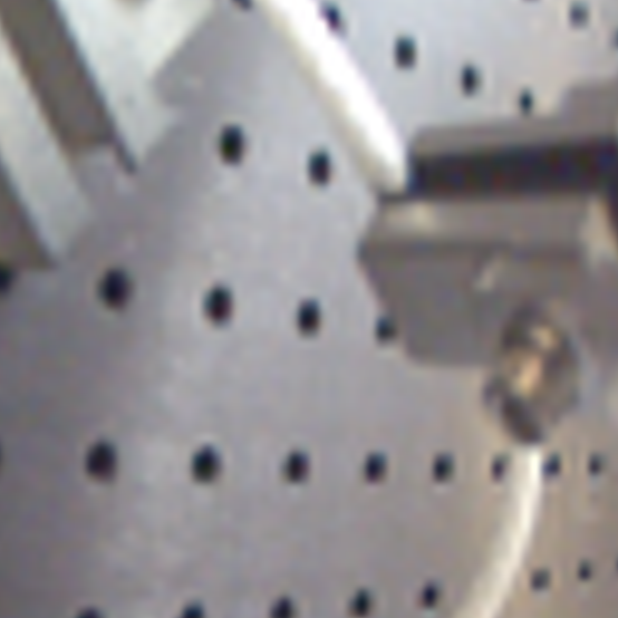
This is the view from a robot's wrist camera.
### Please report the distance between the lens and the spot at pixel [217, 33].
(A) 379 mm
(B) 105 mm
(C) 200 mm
C

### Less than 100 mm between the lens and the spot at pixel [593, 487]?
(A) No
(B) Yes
A

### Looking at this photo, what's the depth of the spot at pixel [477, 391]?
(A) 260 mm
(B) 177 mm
A

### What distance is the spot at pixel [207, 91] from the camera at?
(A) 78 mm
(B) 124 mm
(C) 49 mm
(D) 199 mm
D

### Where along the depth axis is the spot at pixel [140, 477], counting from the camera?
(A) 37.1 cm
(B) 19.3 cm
B

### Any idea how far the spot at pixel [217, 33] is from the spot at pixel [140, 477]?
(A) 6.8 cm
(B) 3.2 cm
A

